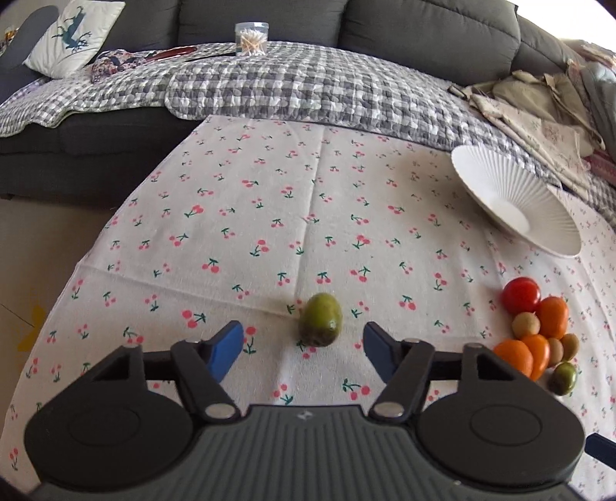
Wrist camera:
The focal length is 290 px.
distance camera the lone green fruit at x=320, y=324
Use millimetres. 170 millimetres, roughly.
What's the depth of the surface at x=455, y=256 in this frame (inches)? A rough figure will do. It's 10 inches away.
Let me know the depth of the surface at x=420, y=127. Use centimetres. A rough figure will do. Roughly 38 centimetres.
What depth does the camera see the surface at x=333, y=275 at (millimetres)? Looks like 221 millimetres.
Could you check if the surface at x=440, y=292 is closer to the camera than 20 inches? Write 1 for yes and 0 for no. 1
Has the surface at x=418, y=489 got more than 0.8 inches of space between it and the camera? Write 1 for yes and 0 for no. 1
